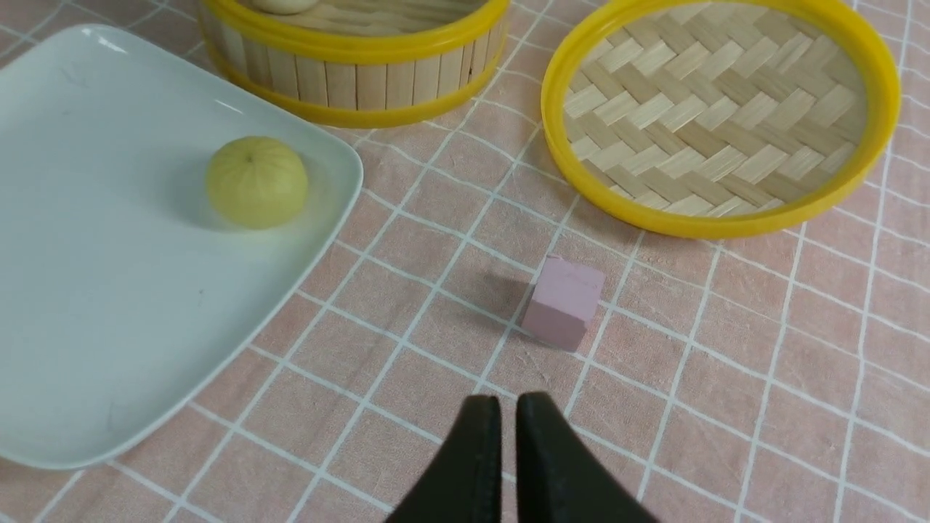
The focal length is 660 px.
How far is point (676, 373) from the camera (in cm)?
37.7
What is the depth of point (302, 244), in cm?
38.4
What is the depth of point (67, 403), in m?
0.32
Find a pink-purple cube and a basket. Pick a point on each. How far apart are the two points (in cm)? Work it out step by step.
Pink-purple cube: pixel (569, 284), depth: about 36.0 cm
Basket: pixel (360, 62), depth: about 41.1 cm
Offset in the image plane: about 18.5 cm
Depth offset = 41.1 - 36.0 = 5.1 cm
Straight-line distance = sqrt(offset in the image plane^2 + depth offset^2) = sqrt(18.5^2 + 5.1^2) = 19.2 cm
